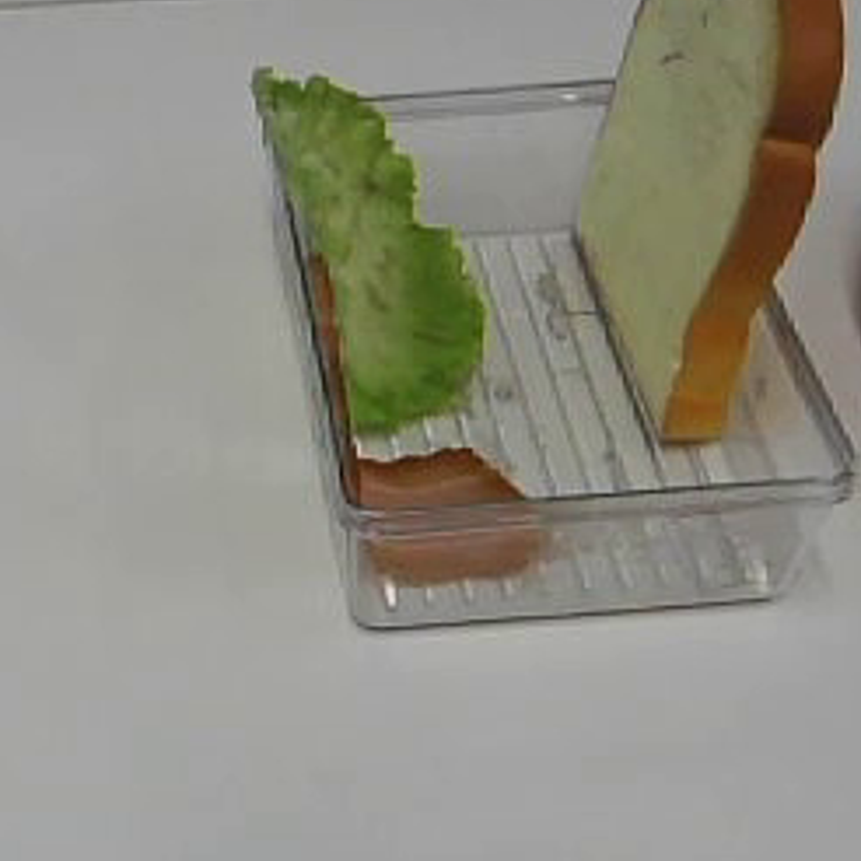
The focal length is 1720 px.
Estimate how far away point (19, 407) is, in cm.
53.4
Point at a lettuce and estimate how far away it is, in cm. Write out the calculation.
Position in the image: (379, 250)
Edges: (337, 83), (431, 413)
Apparent size = √((431 - 337)² + (413 - 83)²) = 343 px
Actual size ≈ 10.2 cm
Depth = focal length · actual size / apparent size = 1720 · 10.2 / 343 = 51.1 cm
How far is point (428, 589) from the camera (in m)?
0.469
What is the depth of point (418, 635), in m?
0.473
